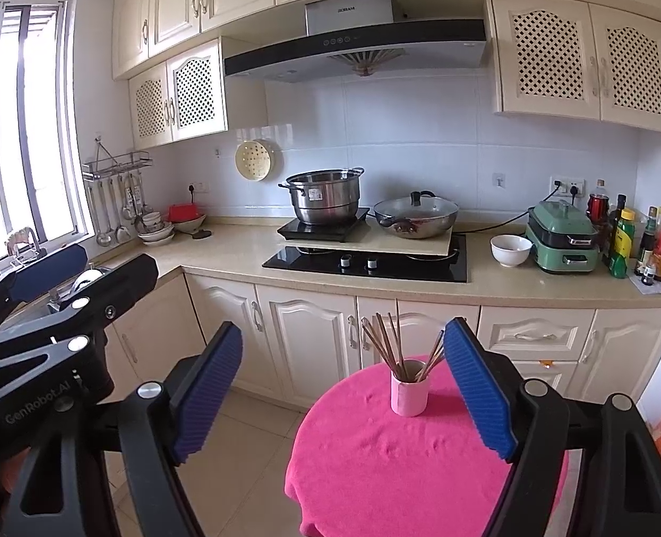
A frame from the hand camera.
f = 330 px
I'm wondering how far the spot at [164, 135] is from the pink cup near [409, 393]. (Unit: feet) Round it. (Use "missing" if it's out of view.) Around 5 feet.
Point to a pink cloth. (Use "missing" if it's out of view.) [394, 484]
How much distance separates the camera from the spot at [415, 457]? (Unit: feet) Round it. Around 2 feet.
In this picture, how far from the camera is the spot at [530, 20]? (Unit: feet) Round it. Around 2 feet.
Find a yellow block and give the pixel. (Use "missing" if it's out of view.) missing
